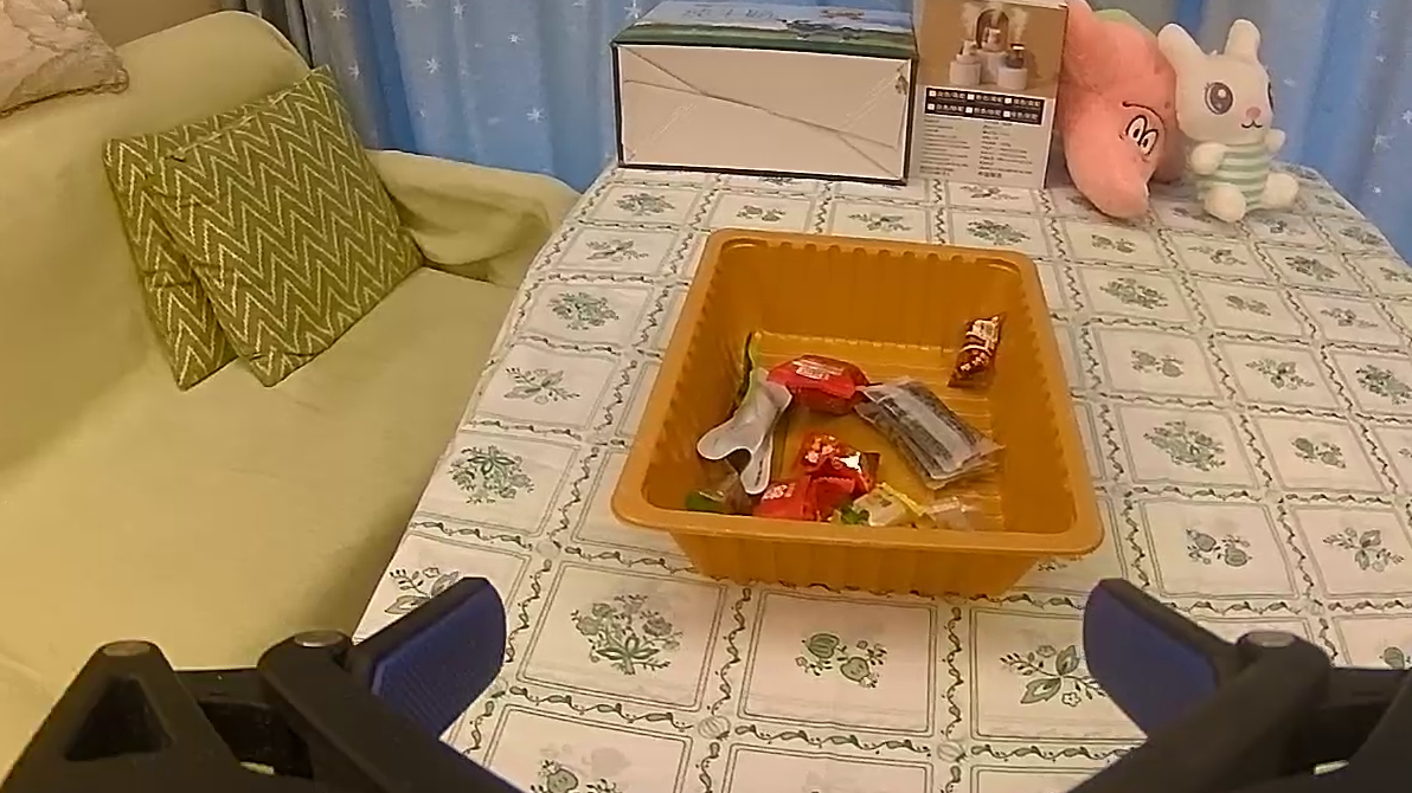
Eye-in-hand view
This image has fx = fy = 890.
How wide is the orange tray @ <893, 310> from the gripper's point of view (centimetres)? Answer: ~21.3 centimetres
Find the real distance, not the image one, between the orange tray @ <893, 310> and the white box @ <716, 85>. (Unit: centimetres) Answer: ~31.5 centimetres
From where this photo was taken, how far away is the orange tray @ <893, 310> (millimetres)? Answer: ~583 millimetres
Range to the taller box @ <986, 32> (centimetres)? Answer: ~73.5 centimetres
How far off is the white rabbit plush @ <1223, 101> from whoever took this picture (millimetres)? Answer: ~718 millimetres
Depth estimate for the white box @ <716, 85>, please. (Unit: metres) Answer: ~0.766 metres
